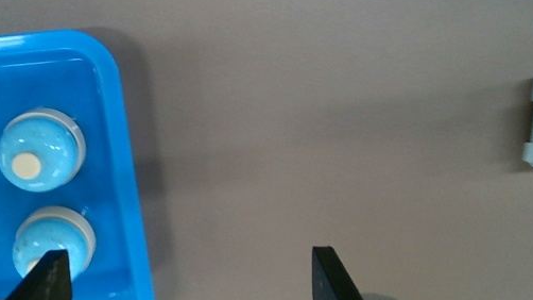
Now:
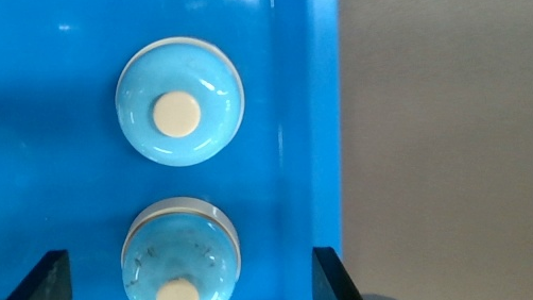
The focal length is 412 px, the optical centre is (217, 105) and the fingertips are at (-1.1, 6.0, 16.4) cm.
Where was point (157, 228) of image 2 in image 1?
[30, 228]
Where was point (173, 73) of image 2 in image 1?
[24, 140]
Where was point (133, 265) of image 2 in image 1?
[16, 251]
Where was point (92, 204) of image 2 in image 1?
out of view
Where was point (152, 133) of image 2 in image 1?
[14, 176]
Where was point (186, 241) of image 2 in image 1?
[46, 236]
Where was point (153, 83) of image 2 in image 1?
[13, 146]
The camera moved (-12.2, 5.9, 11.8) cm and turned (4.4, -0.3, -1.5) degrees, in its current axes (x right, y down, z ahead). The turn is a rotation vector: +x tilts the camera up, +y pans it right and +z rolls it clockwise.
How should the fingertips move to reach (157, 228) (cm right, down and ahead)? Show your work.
Match in image 1: (30, 228)
Lens distortion: small
Corrected for the turn = (30, 228) rotated by (-4.4, 0.3, 1.5) degrees = (24, 258)
Disparity in x = 24 - 157 = -133 px
Pixels from centre = 24 - 217 = -193 px
Depth = (focal length * move right - pixels from centre * move ahead) / disparity = (412 * (-12.2) - (-193) * 11.8) / (-133) = (-5026.4 - (-2277.4)) / (-133) = -2749 / (-133) = 20.7 cm
Right of the camera = (x - centre x) * depth / focal length = (157 - 217) * 20.7 / 412 = -3.0 cm
Down from the camera = (y - centre y) * depth / focal length = (228 - 105) * 20.7 / 412 = 6.2 cm
Offset = (right, down, depth) - fingertips = (-3.0, 6.2, 20.7) - (-1.1, 6.0, 16.4) = (-1.9, 0.2, 4.3) cm
Would the fingertips close on that exact spot? no
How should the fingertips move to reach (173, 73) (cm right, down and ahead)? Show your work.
Match in image 1: (24, 140)
Lens distortion: small
Corrected for the turn = (24, 140) rotated by (-4.4, 0.3, 1.5) degrees = (24, 167)
Disparity in x = 24 - 173 = -149 px
Pixels from centre = 24 - 217 = -193 px
Depth = (focal length * move right - pixels from centre * move ahead) / disparity = (412 * (-12.2) - (-193) * 11.8) / (-149) = (-5026.4 - (-2277.4)) / (-149) = -2749 / (-149) = 18.4 cm
Right of the camera = (x - centre x) * depth / focal length = (173 - 217) * 18.4 / 412 = -2.0 cm
Down from the camera = (y - centre y) * depth / focal length = (73 - 105) * 18.4 / 412 = -1.4 cm
Offset = (right, down, depth) - fingertips = (-2.0, -1.4, 18.4) - (-1.1, 6.0, 16.4) = (-0.9, -7.4, 2.0) cm
Would the fingertips close on that exact spot? no
